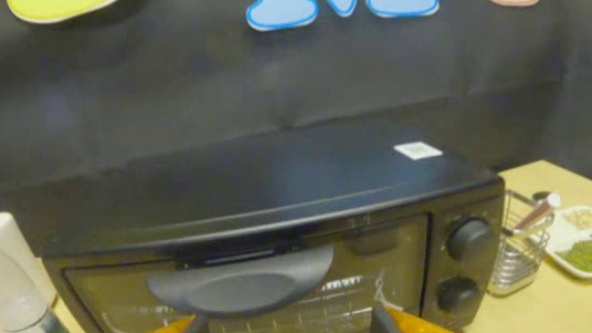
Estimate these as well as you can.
Q: If I'm looking through this camera, how far away is point <125, 326>?
(A) 0.576m
(B) 0.139m
(C) 0.223m
(D) 0.358m
A: C
Q: is point <92, 68> more distant from the lens than point <108, 331>
(A) Yes
(B) No
A: A
Q: Straight-line distance, the electric oven located at <277, 243> to point <32, 198>?
(A) 1.266m
(B) 0.288m
(C) 0.604m
A: C
Q: Depth-wise, which is further back, point <208, 104> or point <87, 247>?
(A) point <87, 247>
(B) point <208, 104>
A: B
